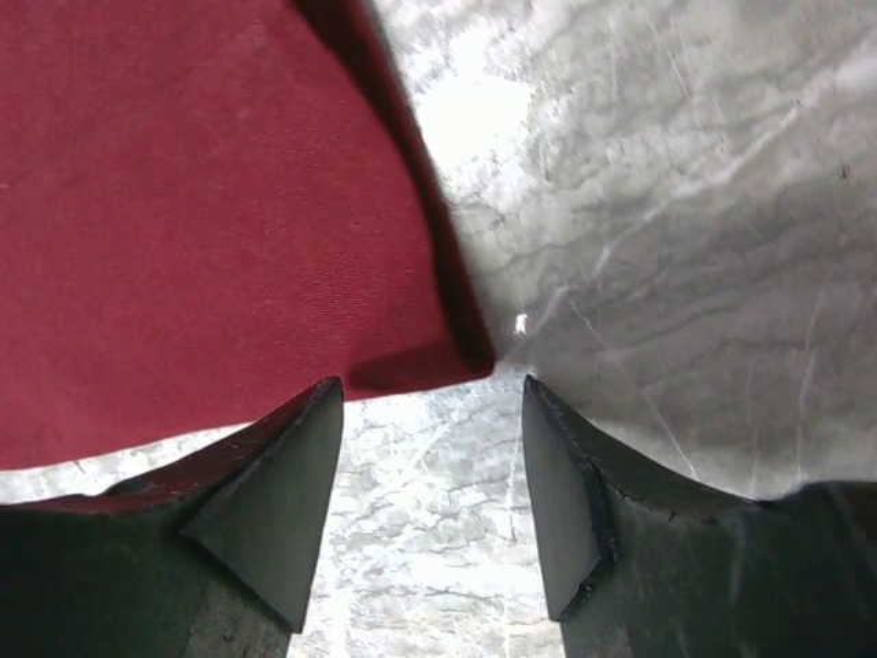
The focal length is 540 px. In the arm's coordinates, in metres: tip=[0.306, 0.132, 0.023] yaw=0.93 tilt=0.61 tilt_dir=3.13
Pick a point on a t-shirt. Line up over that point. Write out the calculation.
T-shirt: pixel (207, 206)
Spot straight below the gripper: (448, 373)
Error right in the picture ≈ -0.080 m
Error up in the picture ≈ 0.045 m
Picture right, in the arm's axes = (cos(yaw), sin(yaw)) = (cos(0.93), sin(0.93)) = (0.598, 0.802)
Picture up, in the arm's axes = (-sin(yaw), cos(yaw)) = (-0.802, 0.598)
Move = error right × picture right + error up × picture up = -0.080 × (0.598, 0.802) + 0.045 × (-0.802, 0.598) = (-0.084, -0.037) m
Goal = tip + move = (0.306, 0.132) + (-0.084, -0.037) = (0.222, 0.095) m
Length of the move = √((-0.084)² + (-0.037)²) = 0.092 m
Lined up before the move (within 0.02 m)? 0.092 ≥ 0.02, so no
